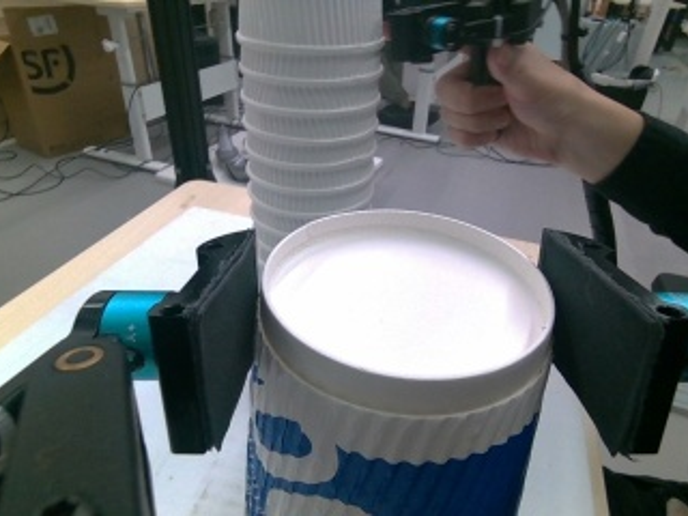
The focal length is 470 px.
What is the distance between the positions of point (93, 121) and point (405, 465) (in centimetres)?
271.9

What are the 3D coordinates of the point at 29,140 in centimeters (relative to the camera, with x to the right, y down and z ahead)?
(-154.3, -57.5, 229.9)

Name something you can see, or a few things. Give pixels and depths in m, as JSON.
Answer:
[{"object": "single ribbed paper cup", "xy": [400, 355], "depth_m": 0.080}]

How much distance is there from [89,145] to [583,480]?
263.5 centimetres

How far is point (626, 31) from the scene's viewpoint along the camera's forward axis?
2493 millimetres

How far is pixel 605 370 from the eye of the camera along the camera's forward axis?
3.10 inches

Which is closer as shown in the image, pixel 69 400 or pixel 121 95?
pixel 69 400

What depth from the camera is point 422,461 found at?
0.07m

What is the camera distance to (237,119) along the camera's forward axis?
280.0 cm

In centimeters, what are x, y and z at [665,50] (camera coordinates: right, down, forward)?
(222.5, -143.7, 313.3)

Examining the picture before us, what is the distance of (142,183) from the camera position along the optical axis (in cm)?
208.7

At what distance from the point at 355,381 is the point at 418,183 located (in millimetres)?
2346

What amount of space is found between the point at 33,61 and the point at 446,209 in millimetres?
1959

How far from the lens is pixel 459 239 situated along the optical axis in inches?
4.42

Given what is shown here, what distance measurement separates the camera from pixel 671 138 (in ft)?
1.04

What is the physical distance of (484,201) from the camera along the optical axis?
2221mm

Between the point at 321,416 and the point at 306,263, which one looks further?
the point at 306,263

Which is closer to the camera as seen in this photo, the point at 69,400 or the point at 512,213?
the point at 69,400
